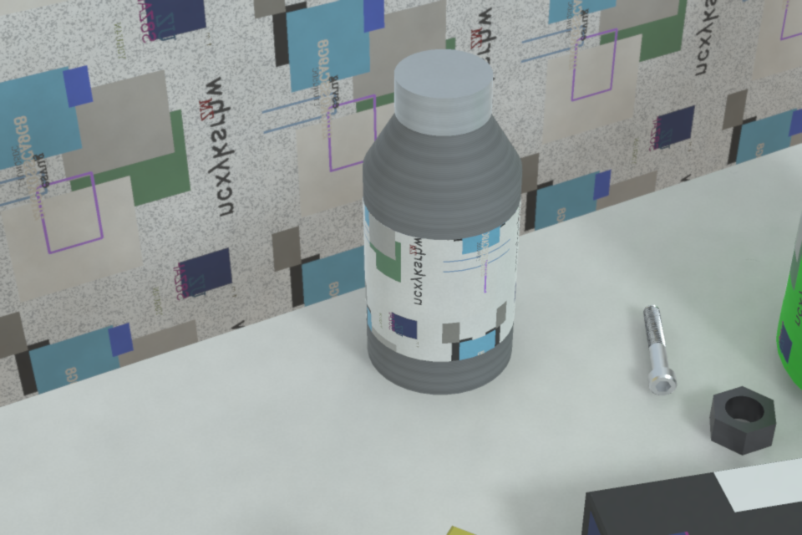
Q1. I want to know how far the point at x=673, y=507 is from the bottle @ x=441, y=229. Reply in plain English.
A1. Straight line: 0.108 meters.

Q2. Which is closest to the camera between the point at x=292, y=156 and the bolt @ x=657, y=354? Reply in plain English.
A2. The bolt @ x=657, y=354 is closer to the camera.

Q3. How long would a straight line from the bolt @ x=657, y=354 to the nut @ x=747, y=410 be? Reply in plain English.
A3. I'd say 0.036 meters.

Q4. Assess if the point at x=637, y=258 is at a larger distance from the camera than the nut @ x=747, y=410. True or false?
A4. true

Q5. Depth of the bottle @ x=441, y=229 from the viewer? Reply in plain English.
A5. Looks like 0.424 meters.

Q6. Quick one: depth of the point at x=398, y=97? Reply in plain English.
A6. It's 0.417 meters away.

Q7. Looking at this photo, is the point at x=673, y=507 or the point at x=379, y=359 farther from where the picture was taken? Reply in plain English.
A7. Probably the point at x=379, y=359.

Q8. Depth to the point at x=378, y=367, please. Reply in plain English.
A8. It's 0.473 meters away.

